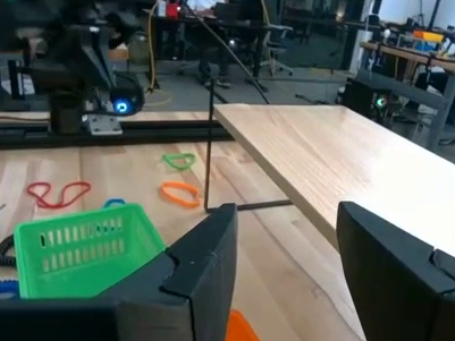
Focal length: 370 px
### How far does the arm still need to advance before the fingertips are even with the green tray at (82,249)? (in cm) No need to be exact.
21 cm

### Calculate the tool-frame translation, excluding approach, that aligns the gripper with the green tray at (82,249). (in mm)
187 mm to the left, then 155 mm down

